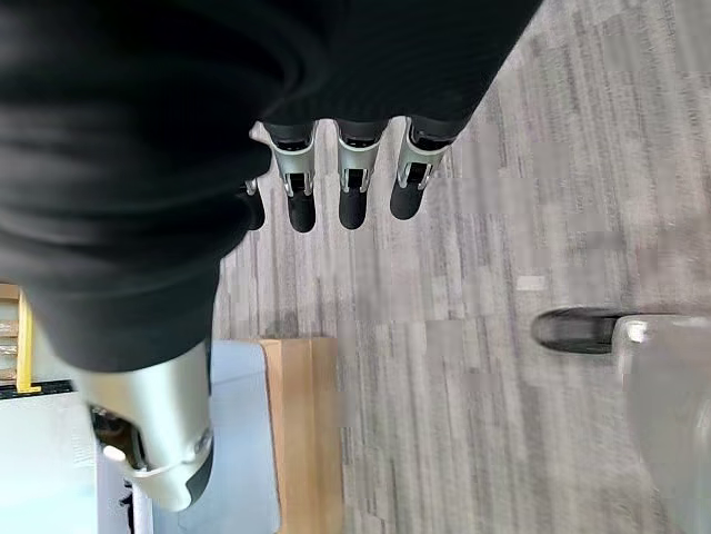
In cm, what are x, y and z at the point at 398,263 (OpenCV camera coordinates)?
(11.1, -4.0, 65.3)

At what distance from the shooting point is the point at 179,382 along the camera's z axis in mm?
74

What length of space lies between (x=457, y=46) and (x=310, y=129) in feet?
0.229

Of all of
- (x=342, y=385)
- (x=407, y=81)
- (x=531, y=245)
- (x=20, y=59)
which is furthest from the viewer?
(x=342, y=385)

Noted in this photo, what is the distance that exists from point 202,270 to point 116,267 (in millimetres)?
13

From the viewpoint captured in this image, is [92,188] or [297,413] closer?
[92,188]

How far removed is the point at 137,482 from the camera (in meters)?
0.085

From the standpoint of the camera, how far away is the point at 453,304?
0.587 meters

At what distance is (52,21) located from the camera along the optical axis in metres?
0.037

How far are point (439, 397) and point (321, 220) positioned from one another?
466 mm

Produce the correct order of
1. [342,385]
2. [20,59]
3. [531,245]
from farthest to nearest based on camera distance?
[342,385]
[531,245]
[20,59]

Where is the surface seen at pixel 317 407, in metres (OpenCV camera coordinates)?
(-0.043, 0.242, 0.688)

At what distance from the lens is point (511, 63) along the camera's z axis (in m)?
0.549

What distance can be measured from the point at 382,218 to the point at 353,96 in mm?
623

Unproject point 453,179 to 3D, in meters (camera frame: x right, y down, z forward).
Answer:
(0.194, -0.177, 0.595)

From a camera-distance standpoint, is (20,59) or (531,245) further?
(531,245)

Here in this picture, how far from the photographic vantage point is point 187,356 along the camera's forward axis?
0.234 ft

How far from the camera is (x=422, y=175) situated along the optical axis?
0.143 meters

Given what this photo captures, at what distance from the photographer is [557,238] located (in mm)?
493

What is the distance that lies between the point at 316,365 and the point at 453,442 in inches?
10.93

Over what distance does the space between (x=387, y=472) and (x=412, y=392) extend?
0.163 metres

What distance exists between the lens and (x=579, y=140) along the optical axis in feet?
1.588

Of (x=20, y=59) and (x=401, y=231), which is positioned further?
(x=401, y=231)
